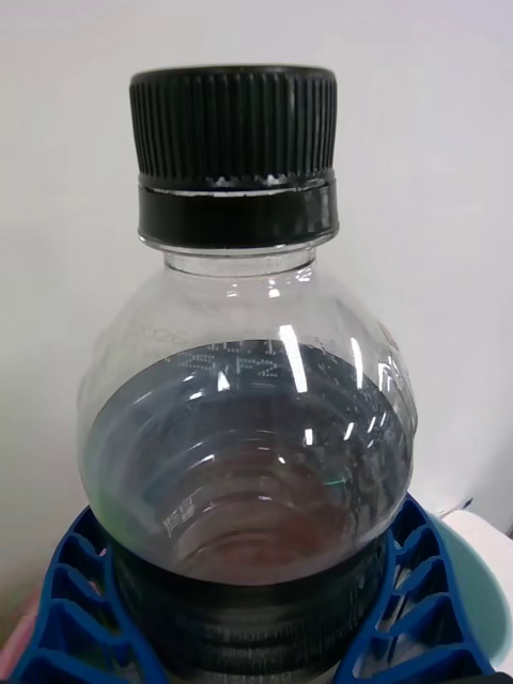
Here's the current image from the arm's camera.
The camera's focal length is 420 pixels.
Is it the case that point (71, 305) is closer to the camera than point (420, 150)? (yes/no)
yes
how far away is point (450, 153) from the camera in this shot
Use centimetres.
30.0 cm
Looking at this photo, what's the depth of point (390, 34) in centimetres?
24.4 cm
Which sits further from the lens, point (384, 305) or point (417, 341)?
point (417, 341)
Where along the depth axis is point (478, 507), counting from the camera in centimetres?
82.3 cm
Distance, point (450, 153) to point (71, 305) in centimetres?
27.6 cm
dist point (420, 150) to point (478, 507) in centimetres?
77.9 cm
